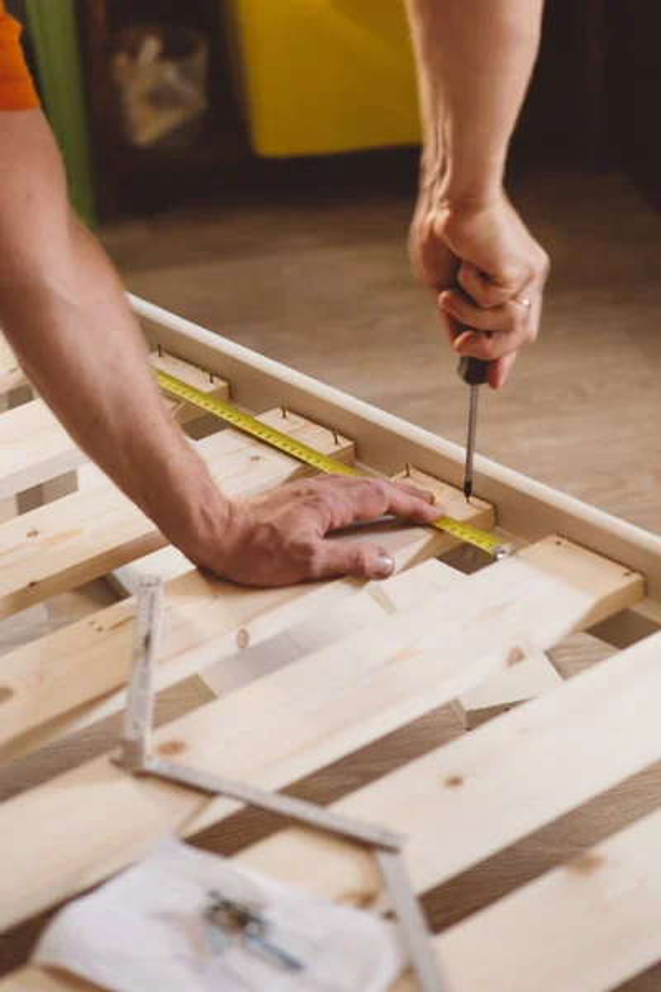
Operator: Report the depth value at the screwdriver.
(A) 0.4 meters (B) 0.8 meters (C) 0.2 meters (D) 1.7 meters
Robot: D
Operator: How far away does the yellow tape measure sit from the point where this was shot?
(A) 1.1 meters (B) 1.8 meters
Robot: B
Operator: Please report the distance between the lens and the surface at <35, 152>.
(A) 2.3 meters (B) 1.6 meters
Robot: B
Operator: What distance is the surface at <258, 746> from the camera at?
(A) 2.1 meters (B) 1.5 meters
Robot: B
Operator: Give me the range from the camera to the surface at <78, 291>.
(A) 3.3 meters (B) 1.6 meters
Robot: B
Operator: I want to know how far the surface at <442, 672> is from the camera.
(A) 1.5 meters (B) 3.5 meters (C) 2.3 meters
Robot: A
